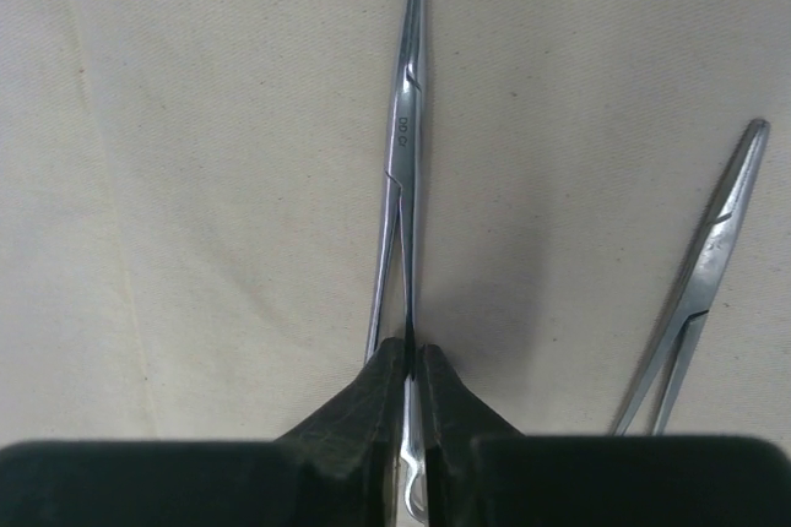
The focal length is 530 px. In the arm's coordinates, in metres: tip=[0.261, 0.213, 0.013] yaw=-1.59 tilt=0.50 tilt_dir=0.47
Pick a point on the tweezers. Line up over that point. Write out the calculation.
Tweezers: at (705, 266)
Going straight down, the gripper lands at: (408, 356)
Offset right in the image ≈ 0.069 m
Offset up in the image ≈ 0.034 m
Image right, in the arm's axes = (cos(yaw), sin(yaw)) = (cos(-1.59), sin(-1.59)) = (-0.019, -1.000)
Image up, in the arm's axes = (-sin(yaw), cos(yaw)) = (1.000, -0.019)
Move = offset right · image right + offset up · image up = 0.069 · (-0.019, -1.000) + 0.034 · (1.000, -0.019) = (0.033, -0.070) m
Goal = tip + move = (0.261, 0.213) + (0.033, -0.070) = (0.294, 0.143) m
Distance to move = √(0.033² + (-0.070)²) = 0.077 m
Lined up to begin with (within 0.02 m)? 0.077 ≥ 0.02, so no
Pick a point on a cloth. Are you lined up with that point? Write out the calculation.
Cloth: at (145, 126)
Going straight down, the gripper lands at: (408, 356)
Offset right in the image ≈ -0.068 m
Offset up in the image ≈ 0.061 m
Image right, in the arm's axes = (cos(yaw), sin(yaw)) = (cos(-1.59), sin(-1.59)) = (-0.019, -1.000)
Image up, in the arm's axes = (-sin(yaw), cos(yaw)) = (1.000, -0.019)
Move = offset right · image right + offset up · image up = -0.068 · (-0.019, -1.000) + 0.061 · (1.000, -0.019) = (0.062, 0.067) m
Goal = tip + move = (0.261, 0.213) + (0.062, 0.067) = (0.323, 0.280) m
Distance to move = √(0.062² + 0.067²) = 0.091 m
Lined up (within 0.02 m)? 0.091 ≥ 0.02, so no
